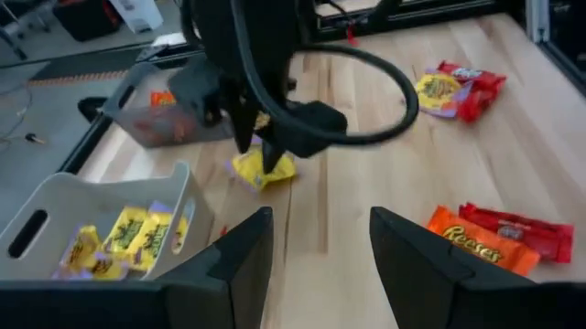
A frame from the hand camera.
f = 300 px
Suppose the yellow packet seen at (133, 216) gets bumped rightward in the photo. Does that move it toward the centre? yes
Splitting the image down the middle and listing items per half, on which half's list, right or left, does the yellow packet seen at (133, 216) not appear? right
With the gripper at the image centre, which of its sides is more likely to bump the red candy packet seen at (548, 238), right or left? right
